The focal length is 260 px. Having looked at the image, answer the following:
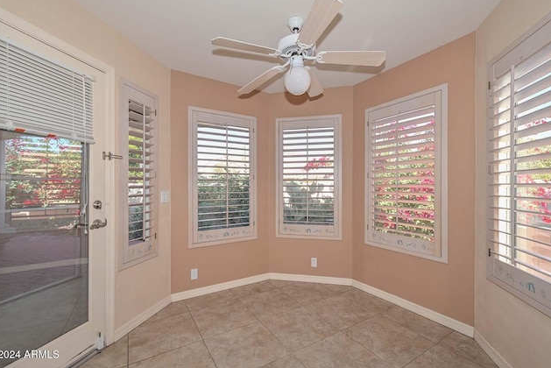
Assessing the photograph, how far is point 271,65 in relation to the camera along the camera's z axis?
9.01ft

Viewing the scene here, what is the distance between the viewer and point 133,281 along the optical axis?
2.42 m

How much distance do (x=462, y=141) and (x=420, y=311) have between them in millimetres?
1719

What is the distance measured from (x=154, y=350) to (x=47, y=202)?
1.38 meters

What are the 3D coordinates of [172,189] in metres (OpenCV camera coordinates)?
(-1.18, 0.07, 2.94)

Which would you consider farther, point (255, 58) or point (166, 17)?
point (255, 58)

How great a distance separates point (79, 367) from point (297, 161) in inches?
114

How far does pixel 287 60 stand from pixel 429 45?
60.1 inches

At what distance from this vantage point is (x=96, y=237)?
81.6 inches

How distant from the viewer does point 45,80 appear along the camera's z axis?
5.52ft

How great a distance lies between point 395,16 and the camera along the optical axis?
6.52 ft

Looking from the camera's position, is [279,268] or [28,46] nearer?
[28,46]

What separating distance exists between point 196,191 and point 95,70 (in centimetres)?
152

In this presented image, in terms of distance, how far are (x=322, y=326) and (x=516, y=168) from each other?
1.98 metres

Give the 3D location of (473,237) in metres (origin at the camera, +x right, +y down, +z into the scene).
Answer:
(1.71, 0.47, 2.21)

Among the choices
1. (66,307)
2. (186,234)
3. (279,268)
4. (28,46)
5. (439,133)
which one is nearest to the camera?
(28,46)

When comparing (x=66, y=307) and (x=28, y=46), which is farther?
(x=66, y=307)

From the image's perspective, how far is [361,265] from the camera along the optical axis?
326 cm

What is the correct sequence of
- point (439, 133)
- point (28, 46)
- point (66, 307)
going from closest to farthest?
point (28, 46), point (66, 307), point (439, 133)

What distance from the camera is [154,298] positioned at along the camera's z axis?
2.68 m

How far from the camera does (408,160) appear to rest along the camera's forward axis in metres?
2.68

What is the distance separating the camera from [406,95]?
8.95 ft

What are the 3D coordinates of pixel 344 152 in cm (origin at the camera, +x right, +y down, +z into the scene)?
(91, -42, 338)
